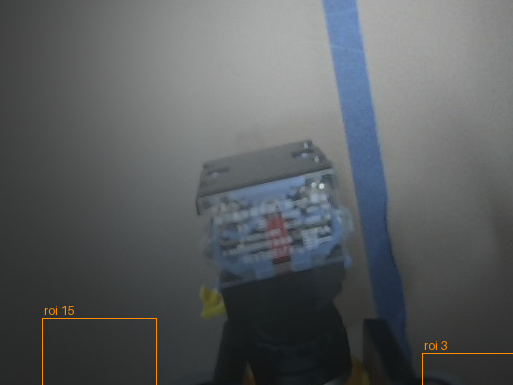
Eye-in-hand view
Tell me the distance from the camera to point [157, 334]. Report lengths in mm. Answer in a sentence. Point [157, 334] lies at roughly 176 mm from the camera.
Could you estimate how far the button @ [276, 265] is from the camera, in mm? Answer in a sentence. Along the camera's viewing axis, the button @ [276, 265] is 116 mm out.
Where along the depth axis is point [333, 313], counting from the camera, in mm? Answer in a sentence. The distance from the camera to point [333, 313] is 132 mm.
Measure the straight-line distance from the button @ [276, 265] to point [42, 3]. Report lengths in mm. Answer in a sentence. The distance of the button @ [276, 265] from point [42, 3] is about 112 mm.
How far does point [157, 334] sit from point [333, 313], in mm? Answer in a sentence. The distance separating point [333, 313] and point [157, 334] is roughly 73 mm.
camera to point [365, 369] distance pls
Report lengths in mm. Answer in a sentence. Looking through the camera, point [365, 369] is about 148 mm away.
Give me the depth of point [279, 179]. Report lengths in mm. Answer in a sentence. From the lens, point [279, 179] is about 116 mm away.
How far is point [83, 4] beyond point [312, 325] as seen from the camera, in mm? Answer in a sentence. The depth of point [83, 4] minus the depth of point [312, 325] comes out to 26 mm.
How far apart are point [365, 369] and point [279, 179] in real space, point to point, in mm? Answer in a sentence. The 3D distance between point [365, 369] and point [279, 179] comes to 70 mm.
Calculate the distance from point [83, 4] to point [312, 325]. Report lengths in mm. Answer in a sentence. The Euclidean distance from point [83, 4] to point [312, 325] measures 117 mm.
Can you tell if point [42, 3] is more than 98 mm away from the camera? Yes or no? Yes.
